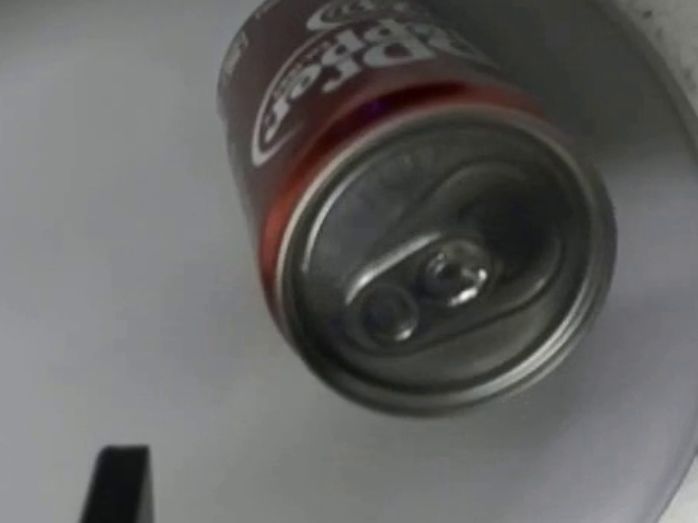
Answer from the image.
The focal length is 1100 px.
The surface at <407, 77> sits 18 cm from the camera.
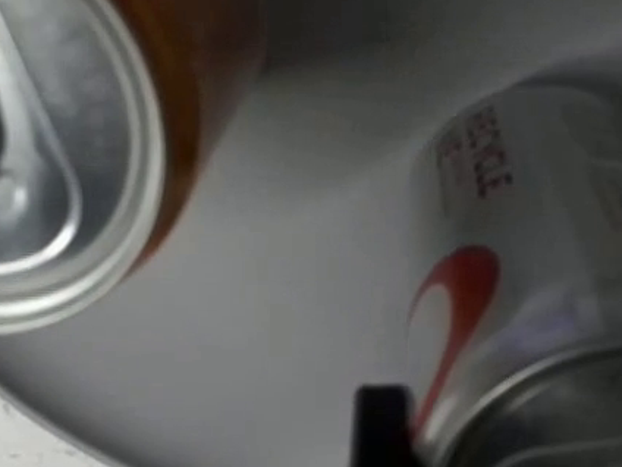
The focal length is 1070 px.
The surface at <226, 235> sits 25 cm from the camera.
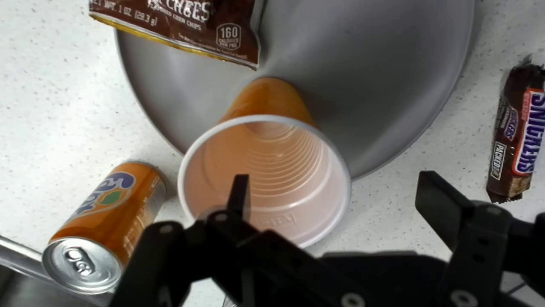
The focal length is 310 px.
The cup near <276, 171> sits 24 cm from the camera.
